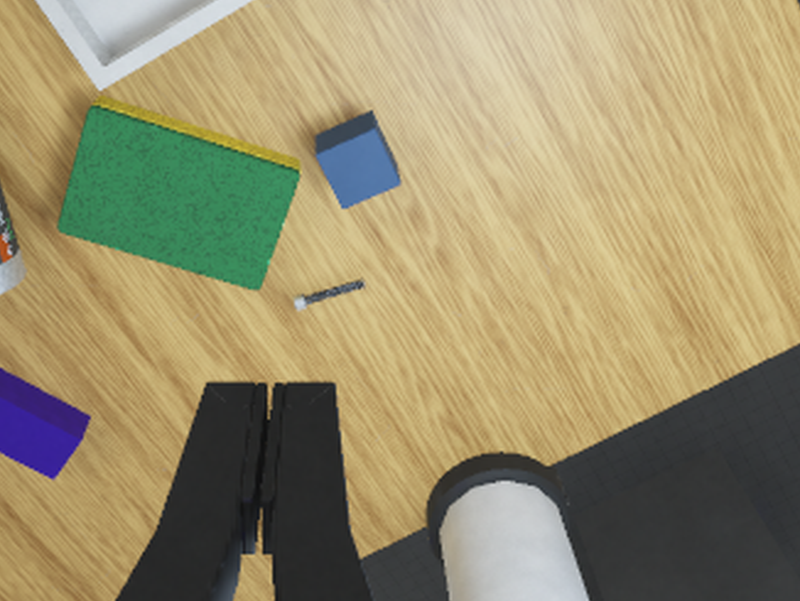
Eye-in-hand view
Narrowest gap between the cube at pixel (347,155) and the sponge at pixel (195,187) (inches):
0.5 inches
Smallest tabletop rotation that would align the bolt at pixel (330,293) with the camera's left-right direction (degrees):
16°
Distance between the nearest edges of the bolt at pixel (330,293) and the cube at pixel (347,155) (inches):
2.2 inches
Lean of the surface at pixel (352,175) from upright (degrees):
90°
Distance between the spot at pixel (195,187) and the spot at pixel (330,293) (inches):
4.0 inches
